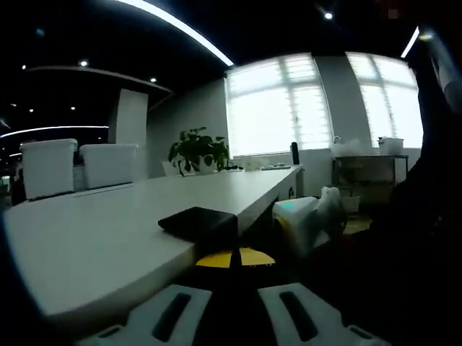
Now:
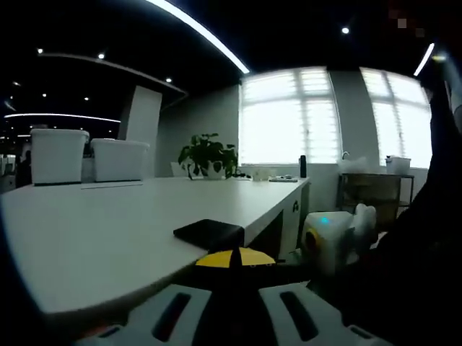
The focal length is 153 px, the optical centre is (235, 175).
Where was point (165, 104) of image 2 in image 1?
[152, 104]
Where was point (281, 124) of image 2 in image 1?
[270, 113]
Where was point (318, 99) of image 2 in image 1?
[305, 85]
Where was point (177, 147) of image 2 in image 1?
[167, 145]
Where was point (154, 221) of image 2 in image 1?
[143, 218]
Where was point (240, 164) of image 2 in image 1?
[232, 157]
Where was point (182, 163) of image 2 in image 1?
[172, 161]
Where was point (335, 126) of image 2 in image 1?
[324, 111]
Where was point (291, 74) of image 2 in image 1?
[276, 63]
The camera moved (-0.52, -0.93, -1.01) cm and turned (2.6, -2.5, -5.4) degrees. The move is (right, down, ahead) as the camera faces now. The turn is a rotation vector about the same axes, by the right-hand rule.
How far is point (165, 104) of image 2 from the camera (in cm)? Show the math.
Same point in image 1: (152, 104)
Lens distortion: too large to triangulate
Depth ≈ 370.5 cm
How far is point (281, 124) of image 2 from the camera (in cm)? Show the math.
Same point in image 1: (270, 113)
Lens distortion: too large to triangulate
Depth ≈ 232.2 cm
